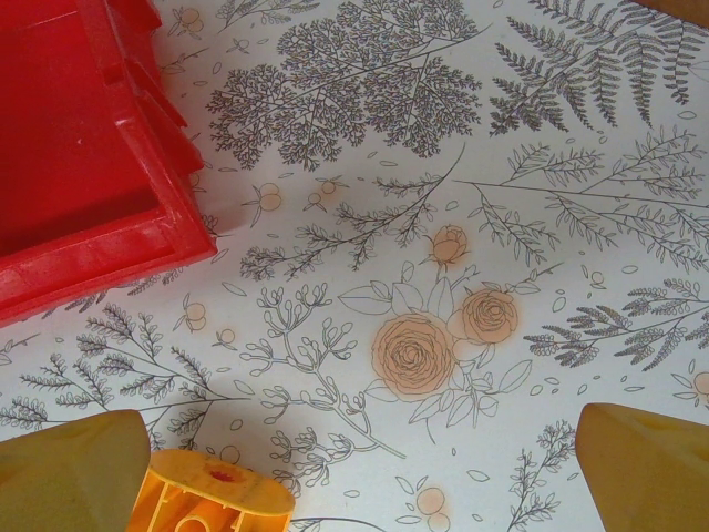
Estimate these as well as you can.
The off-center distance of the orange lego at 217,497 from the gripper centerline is 5.3 cm left.
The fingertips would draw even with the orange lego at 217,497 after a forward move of 3.8 cm.
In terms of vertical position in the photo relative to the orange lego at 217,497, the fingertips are further up.
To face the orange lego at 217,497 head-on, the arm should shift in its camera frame down.
